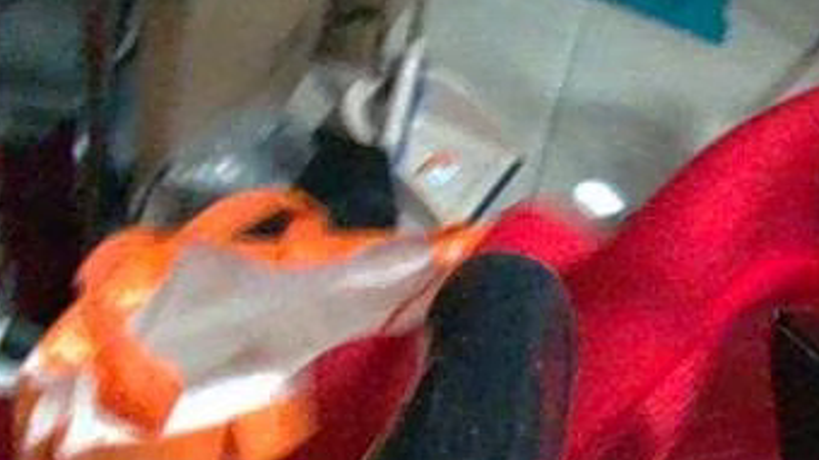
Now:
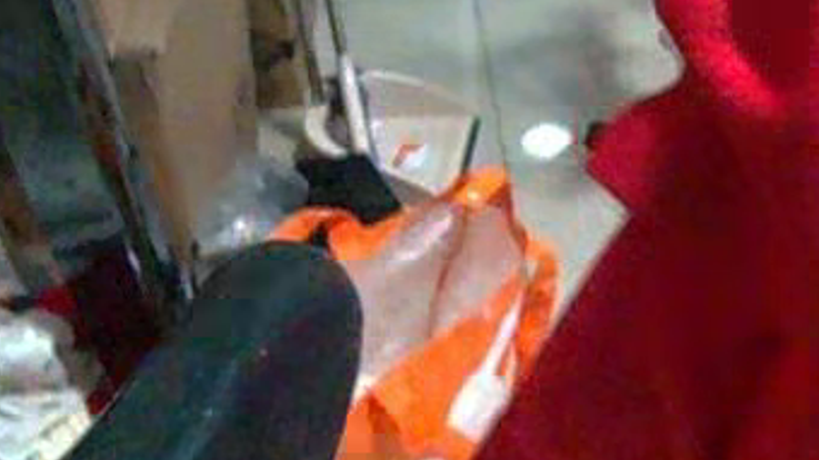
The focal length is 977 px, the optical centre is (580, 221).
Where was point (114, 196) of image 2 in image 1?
[84, 76]
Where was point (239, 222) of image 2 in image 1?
[223, 164]
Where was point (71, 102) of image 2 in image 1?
out of view
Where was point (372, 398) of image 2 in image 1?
[233, 428]
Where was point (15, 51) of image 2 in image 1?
out of view
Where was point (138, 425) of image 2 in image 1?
on the gripper
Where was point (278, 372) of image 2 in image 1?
on the gripper
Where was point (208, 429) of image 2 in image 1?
on the gripper
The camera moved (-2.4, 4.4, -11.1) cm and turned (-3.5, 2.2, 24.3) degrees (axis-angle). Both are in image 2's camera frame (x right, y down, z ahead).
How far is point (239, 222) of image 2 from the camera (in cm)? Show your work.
Same point in image 1: (223, 164)
Lens distortion: small
Without the rotation = (223, 164) rotated by (3.5, -2.2, -24.3) degrees = (176, 267)
Parallax in x = 176 - 239 = -63 px
Pixels from centre = 176 - 580 = -404 px
Depth = (focal length · move right - pixels from centre · move ahead) / parallax = (977 · (-2.4) - (-404) · (-11.1)) / (-63) = (-2344.8 - 4484.4) / (-63) = -6829.2 / (-63) = 108.4 cm
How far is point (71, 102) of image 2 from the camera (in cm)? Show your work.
Same point in image 1: out of view, so can't triangulate
Depth ≈ 79.5 cm
